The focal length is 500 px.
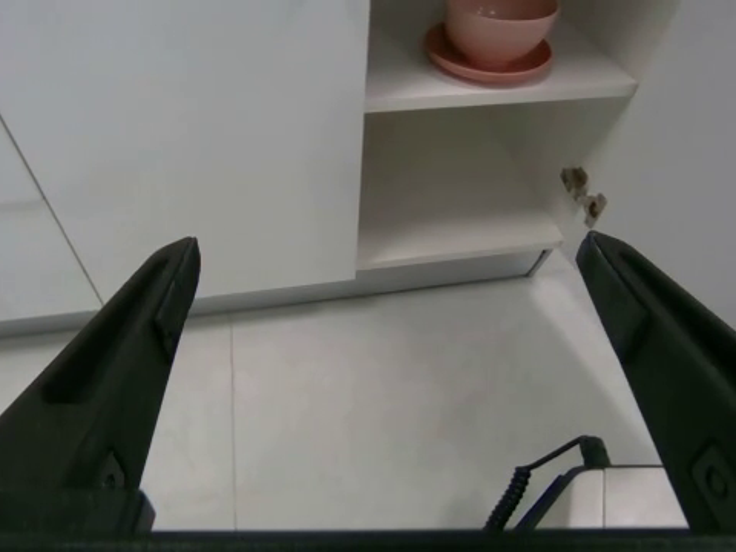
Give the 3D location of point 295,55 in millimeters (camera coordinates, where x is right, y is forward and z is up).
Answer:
(-78, 544, 235)

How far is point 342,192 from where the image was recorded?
69.3 cm

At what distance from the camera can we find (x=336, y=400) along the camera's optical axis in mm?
793

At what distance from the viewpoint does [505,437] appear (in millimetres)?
768

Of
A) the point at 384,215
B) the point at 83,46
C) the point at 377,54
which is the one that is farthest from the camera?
the point at 384,215

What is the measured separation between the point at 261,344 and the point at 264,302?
8.0cm

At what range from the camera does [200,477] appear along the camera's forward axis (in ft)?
2.304

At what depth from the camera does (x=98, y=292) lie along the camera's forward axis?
28.53 inches

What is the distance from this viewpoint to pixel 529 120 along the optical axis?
3.084 ft

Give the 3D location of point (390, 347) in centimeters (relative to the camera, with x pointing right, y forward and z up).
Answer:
(3.8, 86.4, -12.3)

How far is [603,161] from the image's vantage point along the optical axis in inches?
30.23

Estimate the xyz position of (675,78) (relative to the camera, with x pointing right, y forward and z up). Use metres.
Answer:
(0.378, 0.629, 0.242)

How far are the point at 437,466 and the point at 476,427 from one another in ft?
0.297

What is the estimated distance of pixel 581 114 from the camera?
31.43 inches

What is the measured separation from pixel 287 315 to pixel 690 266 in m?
0.612

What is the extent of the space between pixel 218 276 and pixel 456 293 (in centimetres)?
43.7

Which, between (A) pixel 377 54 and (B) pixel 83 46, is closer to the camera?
(B) pixel 83 46

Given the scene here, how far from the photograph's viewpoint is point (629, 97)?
0.705m

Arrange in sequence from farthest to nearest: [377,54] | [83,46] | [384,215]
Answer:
[384,215], [377,54], [83,46]

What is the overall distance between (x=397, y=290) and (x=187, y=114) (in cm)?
50.4

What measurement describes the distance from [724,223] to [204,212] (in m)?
0.638

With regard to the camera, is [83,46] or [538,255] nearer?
[83,46]

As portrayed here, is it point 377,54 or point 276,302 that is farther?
point 276,302
